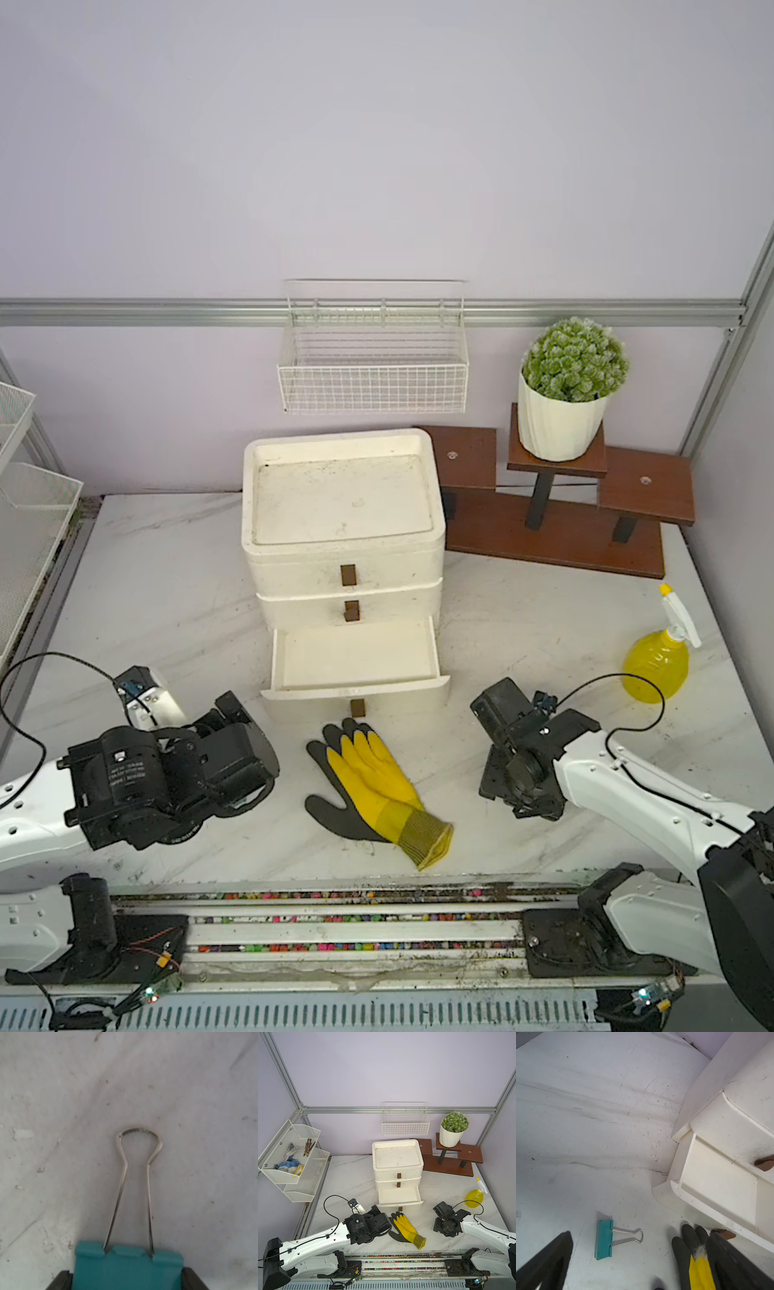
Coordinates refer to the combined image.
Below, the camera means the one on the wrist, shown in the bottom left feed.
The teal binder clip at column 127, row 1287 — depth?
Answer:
about 8.4 centimeters
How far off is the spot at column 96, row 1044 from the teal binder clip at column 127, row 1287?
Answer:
about 9.9 centimeters
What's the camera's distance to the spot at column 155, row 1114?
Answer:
about 8.4 centimeters
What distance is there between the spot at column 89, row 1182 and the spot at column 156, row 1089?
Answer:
about 4.9 centimeters
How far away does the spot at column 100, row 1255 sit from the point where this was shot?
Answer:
about 8.7 centimeters
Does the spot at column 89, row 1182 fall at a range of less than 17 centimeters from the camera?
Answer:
yes
